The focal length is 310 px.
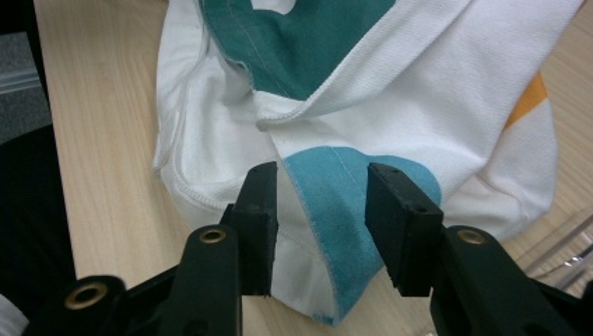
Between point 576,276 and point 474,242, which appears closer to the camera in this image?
point 474,242

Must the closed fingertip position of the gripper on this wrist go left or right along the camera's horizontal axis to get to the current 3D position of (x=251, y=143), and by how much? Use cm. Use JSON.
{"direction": "left", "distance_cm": 3.5}

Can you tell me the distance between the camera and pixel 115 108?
0.695 feet

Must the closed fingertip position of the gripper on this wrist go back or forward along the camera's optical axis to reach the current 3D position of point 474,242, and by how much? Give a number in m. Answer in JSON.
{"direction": "back", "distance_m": 0.045}

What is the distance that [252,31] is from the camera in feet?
0.721

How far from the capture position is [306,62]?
19.0cm

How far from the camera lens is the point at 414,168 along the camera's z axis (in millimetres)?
137

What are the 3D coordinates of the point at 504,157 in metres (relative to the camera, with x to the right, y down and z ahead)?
(0.123, -0.006, 0.178)

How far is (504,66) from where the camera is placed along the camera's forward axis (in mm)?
140

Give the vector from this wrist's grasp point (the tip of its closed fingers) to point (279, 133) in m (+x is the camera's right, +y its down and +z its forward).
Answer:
(-0.017, -0.022, 0.028)

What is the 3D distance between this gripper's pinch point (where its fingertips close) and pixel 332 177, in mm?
18

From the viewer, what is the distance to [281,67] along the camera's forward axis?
0.657 ft

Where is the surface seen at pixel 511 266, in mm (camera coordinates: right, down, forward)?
(43, 20, 60)

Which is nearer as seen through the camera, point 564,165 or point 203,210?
point 203,210

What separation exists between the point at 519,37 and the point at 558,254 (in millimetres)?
129

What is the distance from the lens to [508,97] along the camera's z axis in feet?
0.462

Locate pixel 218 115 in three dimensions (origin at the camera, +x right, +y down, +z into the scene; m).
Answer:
(-0.047, -0.032, 0.185)

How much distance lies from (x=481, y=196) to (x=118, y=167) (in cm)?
21.2

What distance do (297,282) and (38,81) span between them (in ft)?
4.174

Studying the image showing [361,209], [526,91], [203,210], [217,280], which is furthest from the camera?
[526,91]

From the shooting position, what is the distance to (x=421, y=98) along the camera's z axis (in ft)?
0.507

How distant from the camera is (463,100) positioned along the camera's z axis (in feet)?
0.479

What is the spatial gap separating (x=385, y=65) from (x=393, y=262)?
0.315 feet

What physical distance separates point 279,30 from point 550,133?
0.183 metres

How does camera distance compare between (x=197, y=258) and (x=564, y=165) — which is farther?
(x=564, y=165)

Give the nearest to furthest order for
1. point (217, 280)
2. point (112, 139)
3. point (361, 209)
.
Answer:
point (217, 280) → point (361, 209) → point (112, 139)

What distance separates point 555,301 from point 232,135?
15.6 centimetres
